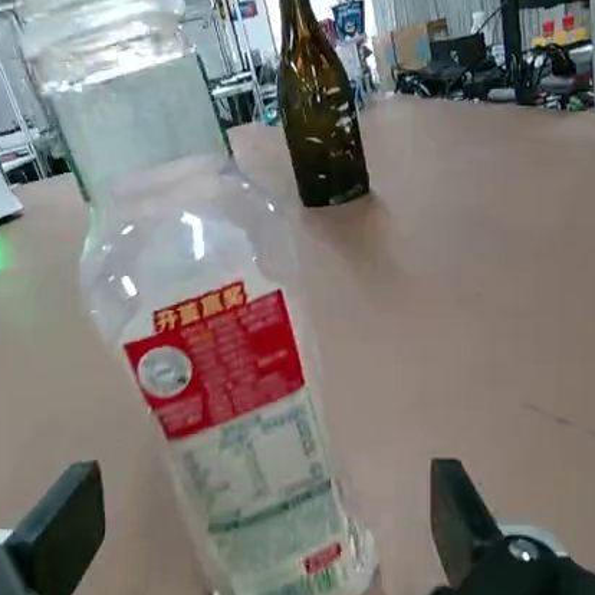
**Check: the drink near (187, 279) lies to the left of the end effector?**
Yes

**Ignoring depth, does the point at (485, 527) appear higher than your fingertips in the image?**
No

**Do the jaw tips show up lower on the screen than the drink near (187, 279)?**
Yes

